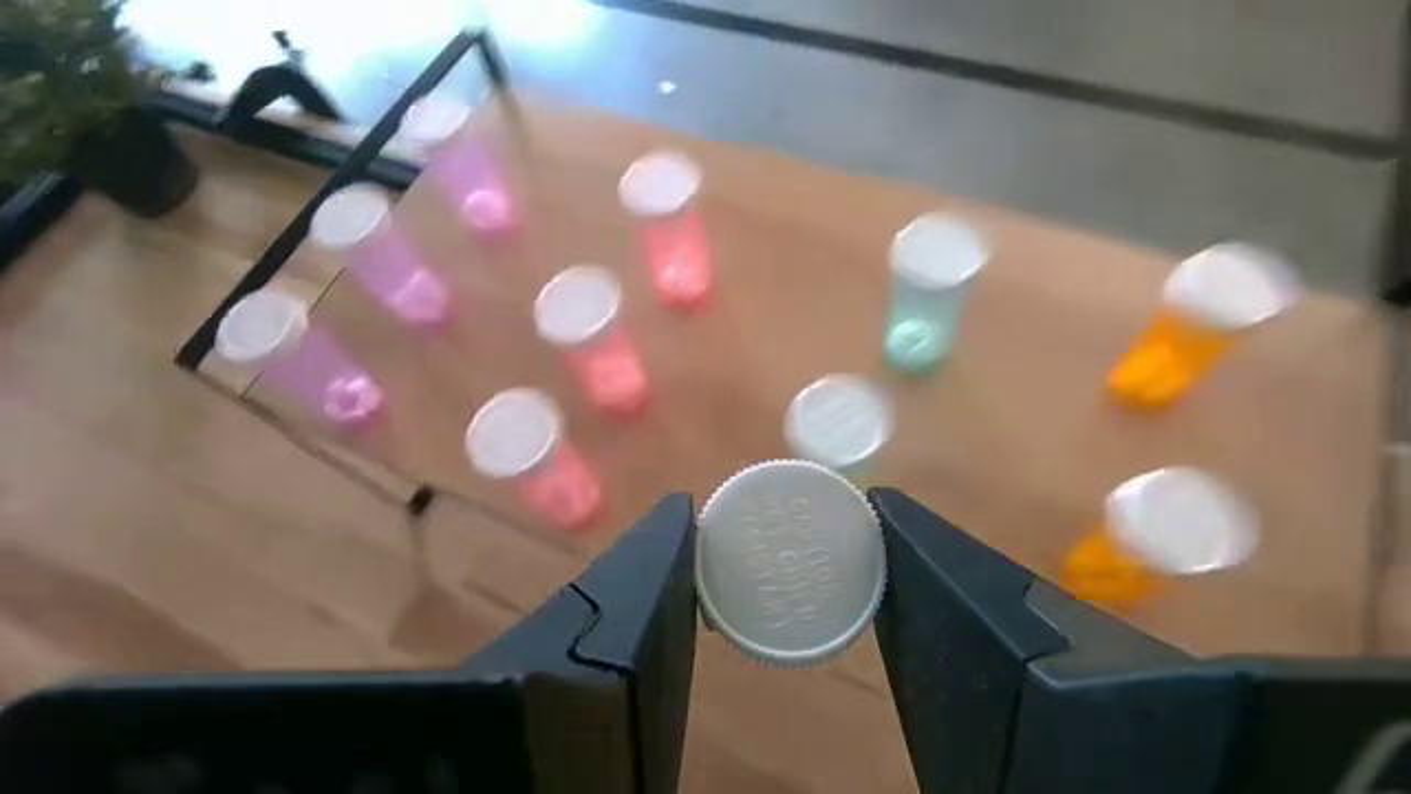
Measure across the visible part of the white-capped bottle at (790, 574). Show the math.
Actual size: about 2.7 cm
Endpoints: (790, 459), (790, 664)
Size in pixels = 664 - 459 = 205 px
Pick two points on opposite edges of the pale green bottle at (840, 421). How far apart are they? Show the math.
Actual size: about 2.8 cm
Endpoints: (793, 398), (884, 443)
Size in pixels = sqrt((884 - 793)^2 + (443 - 398)^2) = 102 px
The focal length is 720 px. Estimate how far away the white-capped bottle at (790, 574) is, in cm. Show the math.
Depth = focal length * actual size / size in pixels = 720 * 2.7 / 205 = 9.5 cm
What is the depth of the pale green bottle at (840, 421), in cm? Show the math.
Depth = focal length * actual size / size in pixels = 720 * 2.8 / 102 = 19.8 cm
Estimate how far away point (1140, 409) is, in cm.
25.3
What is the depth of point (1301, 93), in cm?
167.3
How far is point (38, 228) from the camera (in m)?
0.57
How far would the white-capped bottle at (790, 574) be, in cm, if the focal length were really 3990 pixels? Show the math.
Depth = focal length * actual size / size in pixels = 3990 * 2.7 / 205 = 52.6 cm
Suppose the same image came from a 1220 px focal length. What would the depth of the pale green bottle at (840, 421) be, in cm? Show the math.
Depth = focal length * actual size / size in pixels = 1220 * 2.8 / 102 = 33.5 cm
